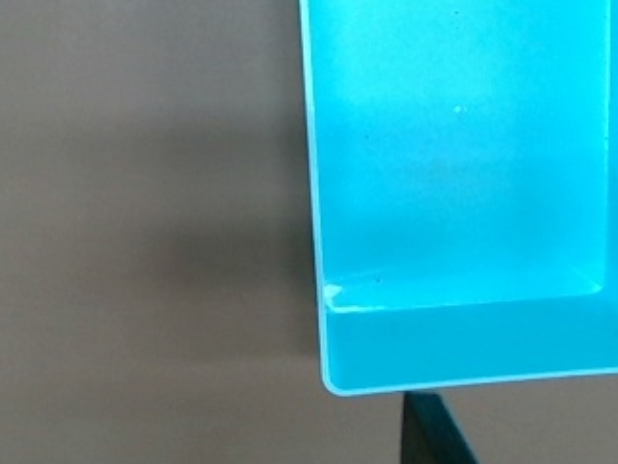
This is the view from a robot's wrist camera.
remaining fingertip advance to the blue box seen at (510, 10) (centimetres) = 38.1
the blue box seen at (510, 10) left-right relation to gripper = right
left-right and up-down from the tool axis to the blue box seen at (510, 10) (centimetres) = right: 20.8 and up: 10.7
